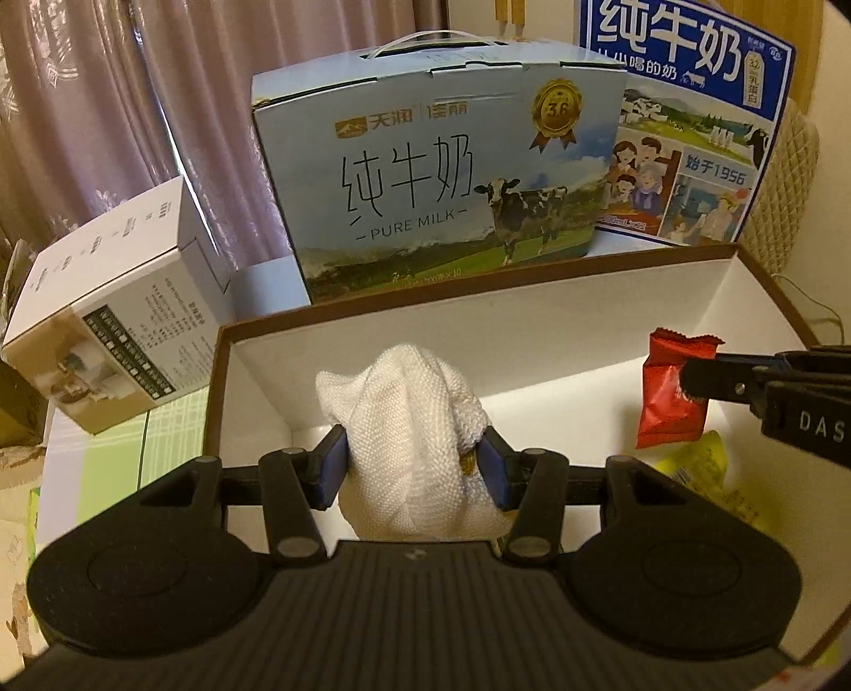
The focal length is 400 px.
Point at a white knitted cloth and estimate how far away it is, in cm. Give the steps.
Pixel: (409, 413)
Edge pixels: (349, 463), (482, 433)
Size in pixels = √((482 − 349)² + (463 − 433)²) = 136 px
Real size ≈ 4.8 cm
Depth = focal length × real size ÷ size in pixels = 400 × 4.8 ÷ 136 = 14.1 cm
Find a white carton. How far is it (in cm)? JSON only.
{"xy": [122, 308], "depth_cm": 21.6}
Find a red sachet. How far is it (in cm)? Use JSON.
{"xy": [672, 416], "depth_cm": 17.5}
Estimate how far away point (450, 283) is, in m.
0.199
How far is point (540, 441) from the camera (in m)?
0.260
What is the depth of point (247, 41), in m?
0.794
